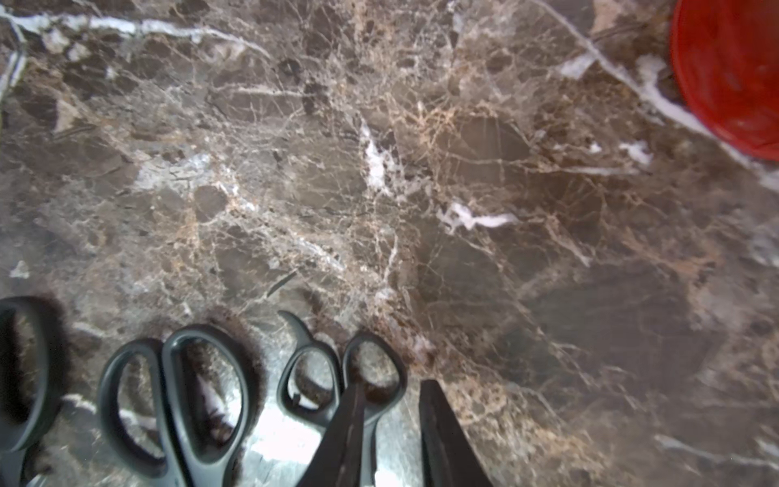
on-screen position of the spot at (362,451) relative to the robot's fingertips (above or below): Below.
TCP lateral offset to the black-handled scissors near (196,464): Left: 8.7 cm.
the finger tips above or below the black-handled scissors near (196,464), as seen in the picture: Above.
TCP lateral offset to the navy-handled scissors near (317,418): Left: 3.5 cm.
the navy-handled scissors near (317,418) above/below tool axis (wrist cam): Down: 2.8 cm.
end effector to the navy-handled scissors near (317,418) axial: 1.2 cm.
